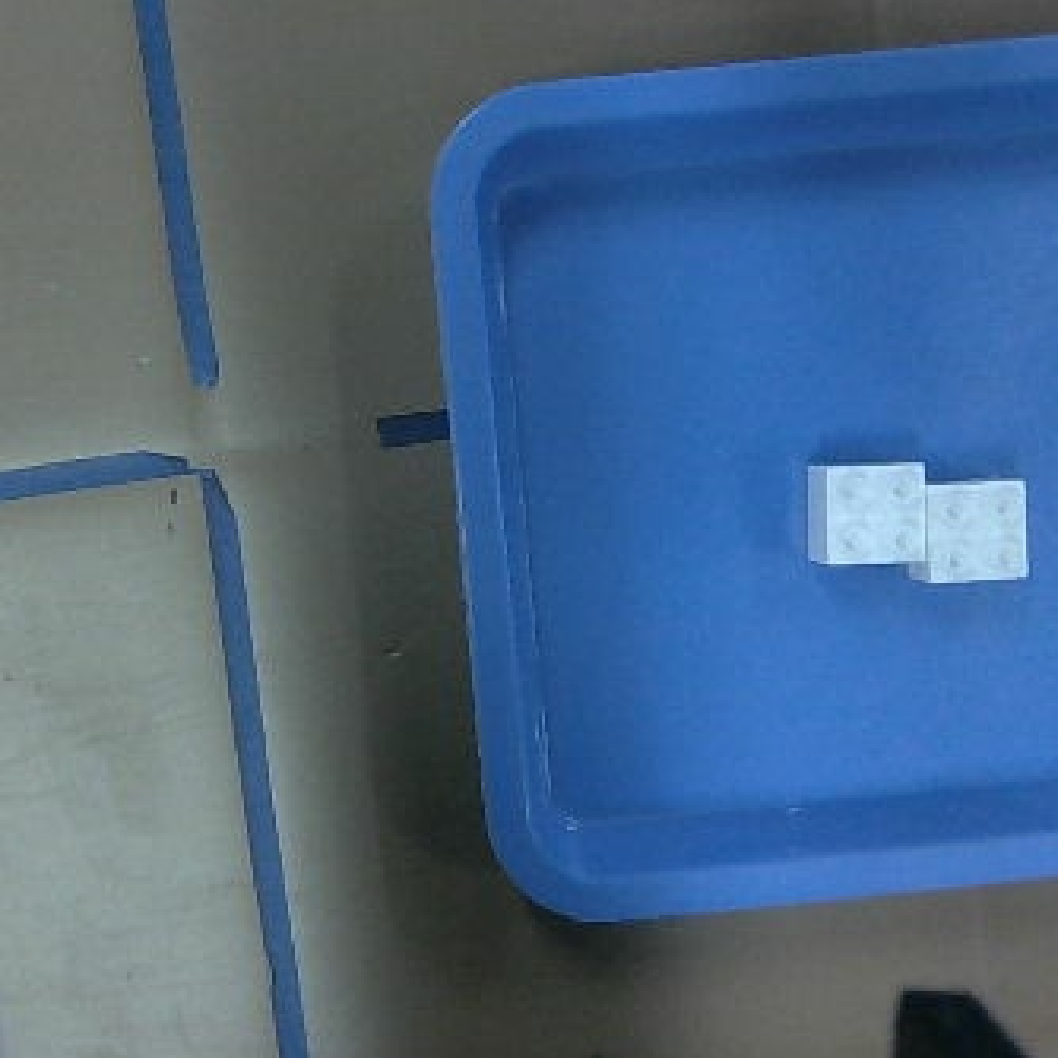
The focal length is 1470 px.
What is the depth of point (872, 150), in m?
0.487
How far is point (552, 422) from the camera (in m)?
0.491
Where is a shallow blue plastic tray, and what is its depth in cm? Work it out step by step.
Location: (1043, 264)
Endpoints: (881, 56), (956, 882)
Span in pixels = √((956 − 881)² + (882 − 56)²) = 829 px
True span ≈ 26.2 cm
Depth = focal length × true span ÷ span in pixels = 1470 × 26.2 ÷ 829 = 46.5 cm
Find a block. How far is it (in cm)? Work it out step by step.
Location: (869, 508)
Endpoints: (809, 514), (926, 514)
Span in pixels = 926 − 809 = 117 px
True span ≈ 3.7 cm
Depth = focal length × true span ÷ span in pixels = 1470 × 3.7 ÷ 117 = 46.5 cm
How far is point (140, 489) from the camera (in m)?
0.491
